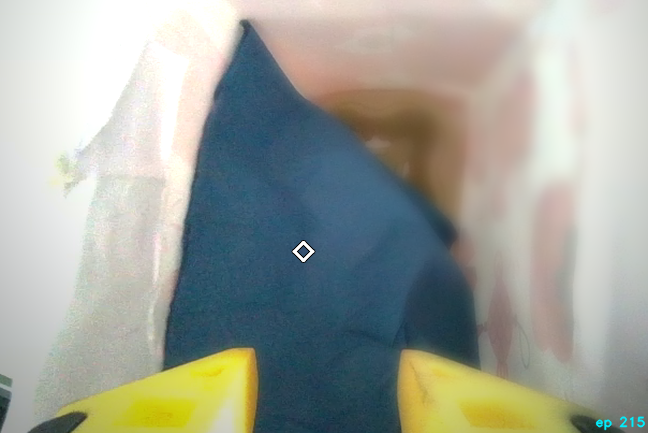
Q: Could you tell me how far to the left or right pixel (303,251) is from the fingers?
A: 0.010m left
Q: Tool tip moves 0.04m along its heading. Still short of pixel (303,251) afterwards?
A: Yep
